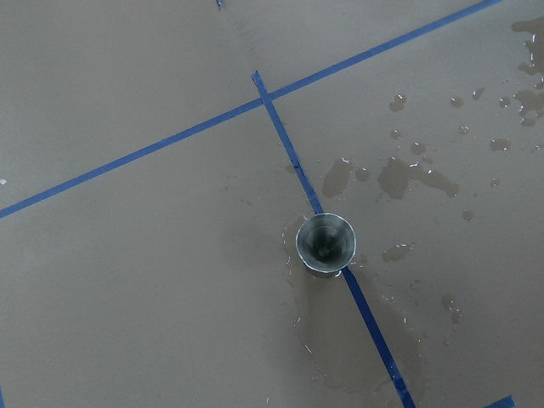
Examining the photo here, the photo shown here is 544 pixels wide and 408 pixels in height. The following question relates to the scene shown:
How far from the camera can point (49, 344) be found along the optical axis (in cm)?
43.7

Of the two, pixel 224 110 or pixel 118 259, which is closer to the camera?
pixel 118 259

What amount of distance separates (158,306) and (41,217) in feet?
0.607

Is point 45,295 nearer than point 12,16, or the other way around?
point 45,295

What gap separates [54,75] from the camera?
52.0 centimetres

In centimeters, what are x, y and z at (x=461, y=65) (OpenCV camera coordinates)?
(22.2, -16.6, 46.4)

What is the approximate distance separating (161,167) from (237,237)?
129mm

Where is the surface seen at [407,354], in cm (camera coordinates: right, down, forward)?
(13.6, 14.8, 39.7)

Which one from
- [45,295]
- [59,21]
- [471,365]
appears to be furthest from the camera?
[59,21]

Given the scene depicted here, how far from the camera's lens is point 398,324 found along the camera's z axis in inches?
15.91

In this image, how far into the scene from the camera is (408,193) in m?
0.435

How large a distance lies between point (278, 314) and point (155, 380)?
147 millimetres

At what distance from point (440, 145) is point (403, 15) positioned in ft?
0.574

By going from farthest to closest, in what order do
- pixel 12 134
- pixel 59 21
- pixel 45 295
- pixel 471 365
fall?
pixel 59 21
pixel 12 134
pixel 45 295
pixel 471 365

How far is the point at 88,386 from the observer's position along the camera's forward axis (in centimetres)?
42.2

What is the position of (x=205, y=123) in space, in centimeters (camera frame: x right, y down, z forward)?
(-8.2, -10.0, 48.1)

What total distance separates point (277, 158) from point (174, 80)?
17.0 cm

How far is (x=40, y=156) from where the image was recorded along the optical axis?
49.3 cm

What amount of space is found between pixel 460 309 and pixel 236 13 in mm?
443

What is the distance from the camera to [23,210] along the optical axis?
1.570 feet

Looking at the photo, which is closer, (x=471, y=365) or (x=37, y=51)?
(x=471, y=365)

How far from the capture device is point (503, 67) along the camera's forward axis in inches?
18.01

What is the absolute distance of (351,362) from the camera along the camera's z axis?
1.312 ft
